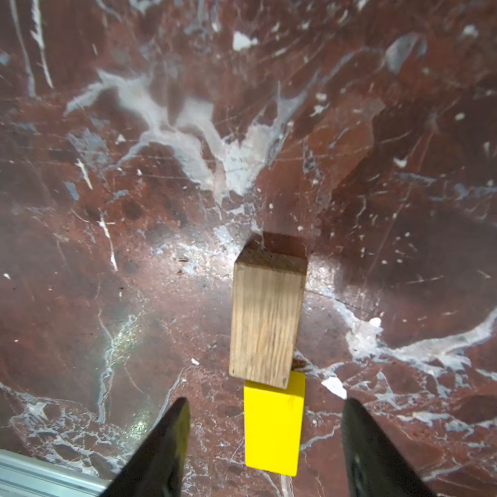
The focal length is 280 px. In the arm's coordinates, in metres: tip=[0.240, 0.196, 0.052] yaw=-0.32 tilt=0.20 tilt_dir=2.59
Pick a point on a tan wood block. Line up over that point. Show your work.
Tan wood block: at (268, 318)
Spot straight below the gripper: (280, 341)
Offset right in the image ≈ -0.006 m
Offset up in the image ≈ 0.011 m
Image right, in the arm's axes = (cos(yaw), sin(yaw)) = (cos(-0.32), sin(-0.32)) = (0.949, -0.315)
Image up, in the arm's axes = (-sin(yaw), cos(yaw)) = (0.315, 0.949)
Move = offset right * image right + offset up * image up = -0.006 * (0.949, -0.315) + 0.011 * (0.315, 0.949) = (-0.002, 0.012) m
Goal = tip + move = (0.240, 0.196) + (-0.002, 0.012) = (0.238, 0.208) m
Length of the move = sqrt((-0.002)^2 + 0.012^2) = 0.012 m
Lined up already (within 0.02 m)? 0.012 < 0.02, so yes
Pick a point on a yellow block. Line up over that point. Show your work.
Yellow block: at (273, 426)
Spot straight below the gripper: (280, 341)
Offset right in the image ≈ -0.002 m
Offset up in the image ≈ -0.053 m
Image right, in the arm's axes = (cos(yaw), sin(yaw)) = (cos(-0.32), sin(-0.32)) = (0.949, -0.315)
Image up, in the arm's axes = (-sin(yaw), cos(yaw)) = (0.315, 0.949)
Move = offset right * image right + offset up * image up = -0.002 * (0.949, -0.315) + (-0.053) * (0.315, 0.949) = (-0.019, -0.050) m
Goal = tip + move = (0.240, 0.196) + (-0.019, -0.050) = (0.221, 0.146) m
Length of the move = sqrt((-0.019)^2 + (-0.050)^2) = 0.053 m
Lined up already (within 0.02 m)? 0.053 >= 0.02, so no
